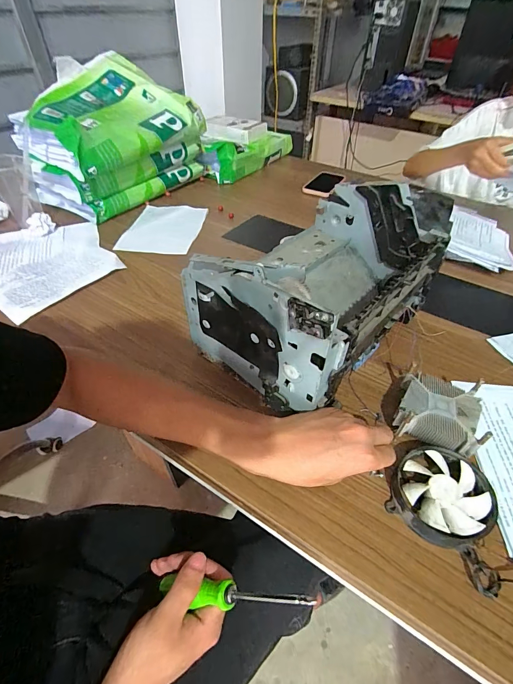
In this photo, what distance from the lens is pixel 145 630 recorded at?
10.59 inches

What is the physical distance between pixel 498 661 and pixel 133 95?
1.026 metres

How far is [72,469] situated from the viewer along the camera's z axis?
44.17 inches

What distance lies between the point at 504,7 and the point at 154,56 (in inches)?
53.26

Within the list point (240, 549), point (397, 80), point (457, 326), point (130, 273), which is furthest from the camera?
point (397, 80)

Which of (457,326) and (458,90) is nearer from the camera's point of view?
(457,326)

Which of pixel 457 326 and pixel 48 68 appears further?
pixel 48 68

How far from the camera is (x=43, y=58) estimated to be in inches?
44.52

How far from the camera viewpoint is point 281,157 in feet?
3.522

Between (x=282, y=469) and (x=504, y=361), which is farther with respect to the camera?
(x=504, y=361)

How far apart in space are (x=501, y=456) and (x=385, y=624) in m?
0.703

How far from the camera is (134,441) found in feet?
3.779

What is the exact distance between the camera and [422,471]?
332mm

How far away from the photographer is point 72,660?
0.316 meters

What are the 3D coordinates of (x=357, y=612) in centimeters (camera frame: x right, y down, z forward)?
(25.8, 68.8, 79.8)

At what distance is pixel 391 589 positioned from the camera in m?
0.279

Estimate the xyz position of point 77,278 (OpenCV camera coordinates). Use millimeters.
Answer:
(-298, -103, 573)

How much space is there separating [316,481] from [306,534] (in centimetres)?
6.5

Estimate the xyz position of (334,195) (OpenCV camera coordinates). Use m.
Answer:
(0.120, -0.220, 0.521)

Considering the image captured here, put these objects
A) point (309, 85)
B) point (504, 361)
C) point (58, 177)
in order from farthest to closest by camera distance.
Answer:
point (309, 85), point (58, 177), point (504, 361)

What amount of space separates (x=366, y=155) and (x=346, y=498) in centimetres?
193.1

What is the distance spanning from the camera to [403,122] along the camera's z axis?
1619 mm

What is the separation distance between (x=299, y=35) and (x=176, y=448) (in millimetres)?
2161
